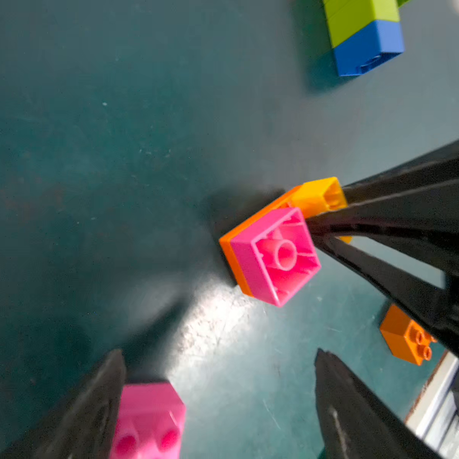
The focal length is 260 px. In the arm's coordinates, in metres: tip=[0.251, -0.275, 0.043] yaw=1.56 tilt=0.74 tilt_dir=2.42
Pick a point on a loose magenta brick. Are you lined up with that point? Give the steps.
Loose magenta brick: pixel (148, 420)
Going straight down, the gripper lands at: (190, 341)
Gap right in the picture ≈ -0.024 m
Gap up in the picture ≈ -0.015 m
Picture right, in the arm's axes = (cos(yaw), sin(yaw)) = (cos(1.56), sin(1.56)) = (0.011, 1.000)
Picture up, in the arm's axes = (-sin(yaw), cos(yaw)) = (-1.000, 0.011)
Move = gap right * picture right + gap up * picture up = -0.024 * (0.011, 1.000) + (-0.015) * (-1.000, 0.011) = (0.015, -0.024) m
New position = tip + move = (0.251, -0.275) + (0.015, -0.024) = (0.266, -0.299) m
Length of the move = sqrt(0.015^2 + (-0.024)^2) = 0.028 m
Lined up (within 0.02 m)? 0.028 >= 0.02, so no
